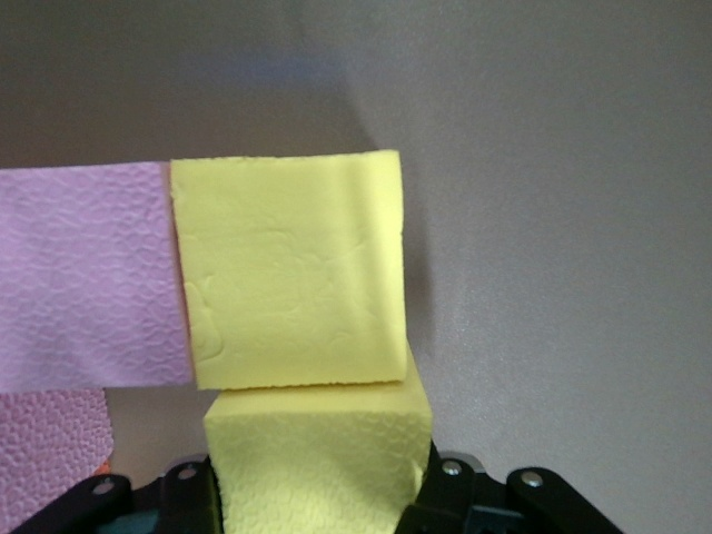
> Estimate the camera's range to the spot at 229,47. Measure in inches. Answer in JSON.
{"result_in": 6.3}
> I want to know how far the spot at 383,339 is from the camera. Measure in inches. Answer in JSON.
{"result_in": 4.4}
> I want to know how far the pink block at pixel 90,279 is from the camera. Measure in inches. Answer in JSON.
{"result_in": 4.3}
